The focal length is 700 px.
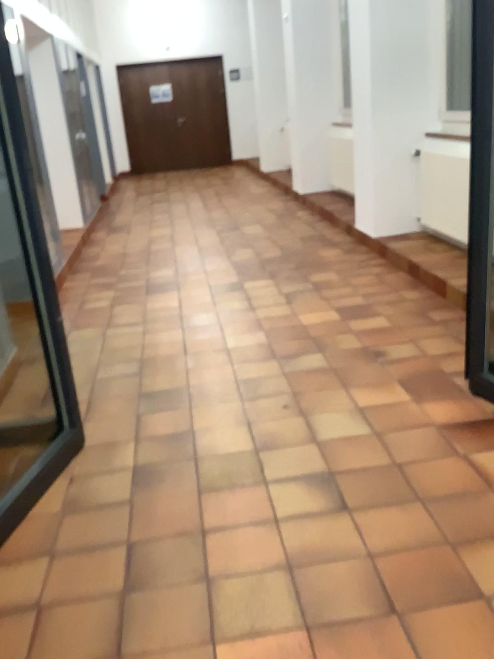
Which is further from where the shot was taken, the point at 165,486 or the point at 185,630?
the point at 165,486

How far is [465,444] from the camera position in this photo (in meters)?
2.71

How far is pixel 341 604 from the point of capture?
192 centimetres

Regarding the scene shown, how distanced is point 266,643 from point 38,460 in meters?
1.28

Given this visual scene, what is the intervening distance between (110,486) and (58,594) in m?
0.61

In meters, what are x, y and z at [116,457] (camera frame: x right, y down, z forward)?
(-0.54, 0.53, 2.88)

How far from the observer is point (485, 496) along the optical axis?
2.35 metres

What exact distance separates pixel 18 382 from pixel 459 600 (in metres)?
2.47

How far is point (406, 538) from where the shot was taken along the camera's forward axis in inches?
85.3

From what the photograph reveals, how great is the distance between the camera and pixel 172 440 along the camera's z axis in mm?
2978

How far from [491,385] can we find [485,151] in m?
0.99

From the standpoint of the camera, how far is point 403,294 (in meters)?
4.67

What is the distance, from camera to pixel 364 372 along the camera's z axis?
3.49m

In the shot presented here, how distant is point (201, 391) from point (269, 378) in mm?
351

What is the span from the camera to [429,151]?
5020 millimetres

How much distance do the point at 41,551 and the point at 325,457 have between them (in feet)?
3.59

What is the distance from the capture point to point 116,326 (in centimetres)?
452

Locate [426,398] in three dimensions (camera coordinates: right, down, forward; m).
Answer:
(0.80, 0.31, 3.13)

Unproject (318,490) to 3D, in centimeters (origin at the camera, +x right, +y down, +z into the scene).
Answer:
(26, 57, 249)
